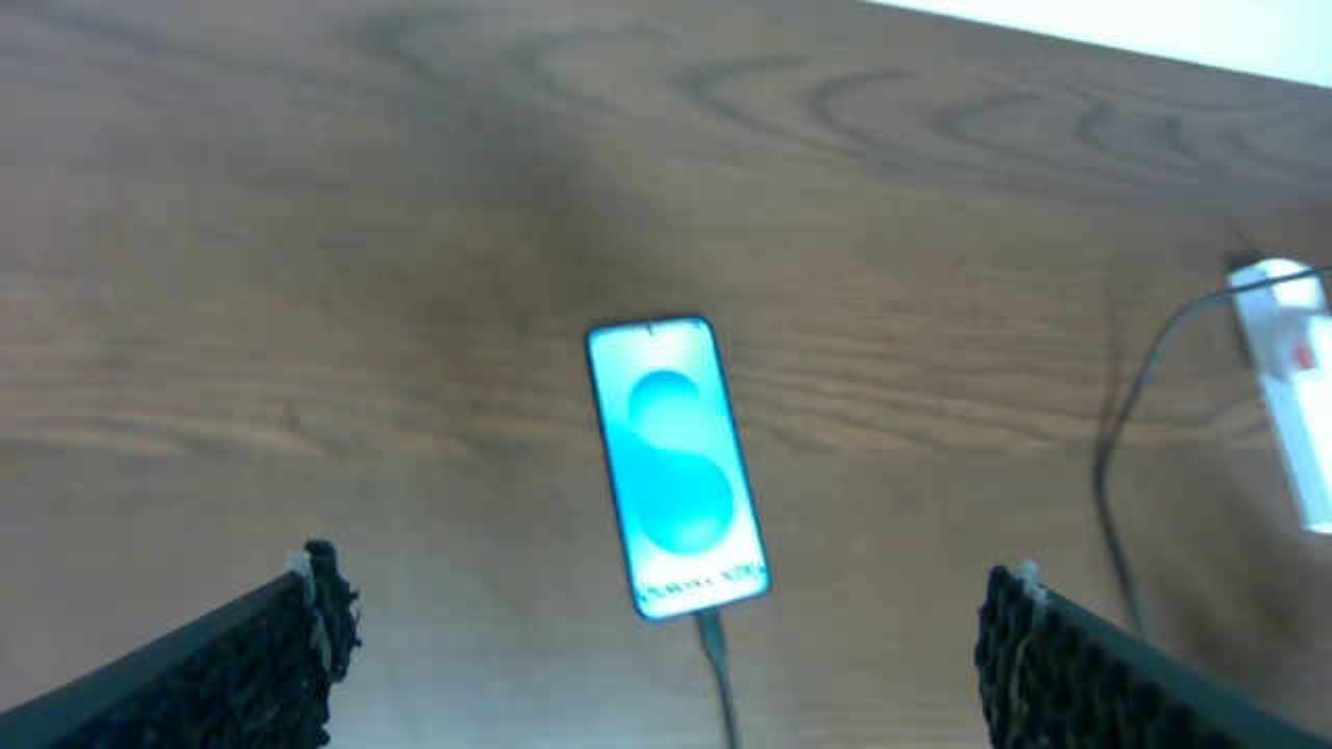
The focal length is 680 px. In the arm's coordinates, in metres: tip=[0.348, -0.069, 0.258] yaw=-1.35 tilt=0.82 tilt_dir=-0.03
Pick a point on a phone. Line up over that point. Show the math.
Phone: pixel (696, 560)
Spot straight below the gripper: (528, 606)
Error right in the image ≈ 0.084 m
Error up in the image ≈ 0.024 m
Image right, in the arm's axes = (cos(yaw), sin(yaw)) = (cos(-1.35), sin(-1.35)) = (0.219, -0.976)
Image up, in the arm's axes = (-sin(yaw), cos(yaw)) = (0.976, 0.219)
Move = error right × image right + error up × image up = 0.084 × (0.219, -0.976) + 0.024 × (0.976, 0.219) = (0.042, -0.077) m
New position = tip + move = (0.348, -0.069) + (0.042, -0.077) = (0.390, -0.146) m
Distance to move = √(0.042² + (-0.077)²) = 0.088 m
Already lined up (within 0.02 m)? 0.088 ≥ 0.02, so no
